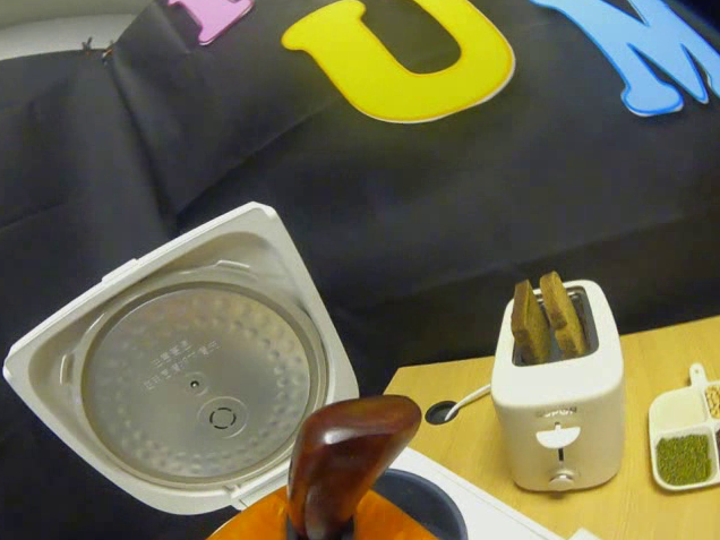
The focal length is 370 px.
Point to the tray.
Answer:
(709, 414)

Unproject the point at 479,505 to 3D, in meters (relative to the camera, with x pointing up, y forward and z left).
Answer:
(-0.165, 0.179, -0.084)

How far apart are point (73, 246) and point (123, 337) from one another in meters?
0.667

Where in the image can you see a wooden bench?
[675,526]

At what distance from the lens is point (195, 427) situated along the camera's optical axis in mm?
219

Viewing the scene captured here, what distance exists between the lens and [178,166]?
68.8 cm

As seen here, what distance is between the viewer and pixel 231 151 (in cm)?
63.9

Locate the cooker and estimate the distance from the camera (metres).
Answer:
(494,532), 0.154 metres

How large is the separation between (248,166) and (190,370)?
523 millimetres

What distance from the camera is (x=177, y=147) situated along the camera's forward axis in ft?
2.232

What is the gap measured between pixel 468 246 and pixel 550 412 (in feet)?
1.172

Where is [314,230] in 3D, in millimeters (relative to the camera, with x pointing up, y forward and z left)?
(81, 645, 80)

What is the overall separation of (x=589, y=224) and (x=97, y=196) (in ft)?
3.250

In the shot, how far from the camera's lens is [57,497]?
456 millimetres

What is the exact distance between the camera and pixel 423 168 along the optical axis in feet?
1.799

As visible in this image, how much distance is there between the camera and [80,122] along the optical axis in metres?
0.671

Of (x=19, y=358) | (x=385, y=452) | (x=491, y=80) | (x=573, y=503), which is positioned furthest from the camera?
(x=491, y=80)

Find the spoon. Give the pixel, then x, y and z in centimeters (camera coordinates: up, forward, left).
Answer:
[337,460], at (-4.9, 7.3, 0.4)

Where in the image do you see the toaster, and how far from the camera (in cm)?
(562, 414), 24.8 cm

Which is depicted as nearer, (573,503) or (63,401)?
(63,401)

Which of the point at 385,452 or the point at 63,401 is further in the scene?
the point at 63,401

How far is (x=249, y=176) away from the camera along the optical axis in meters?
0.645
